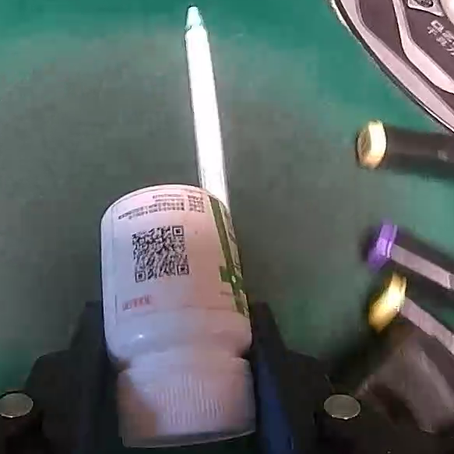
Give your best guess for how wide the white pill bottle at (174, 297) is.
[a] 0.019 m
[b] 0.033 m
[b] 0.033 m
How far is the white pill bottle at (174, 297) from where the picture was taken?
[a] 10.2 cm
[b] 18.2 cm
[a] 10.2 cm
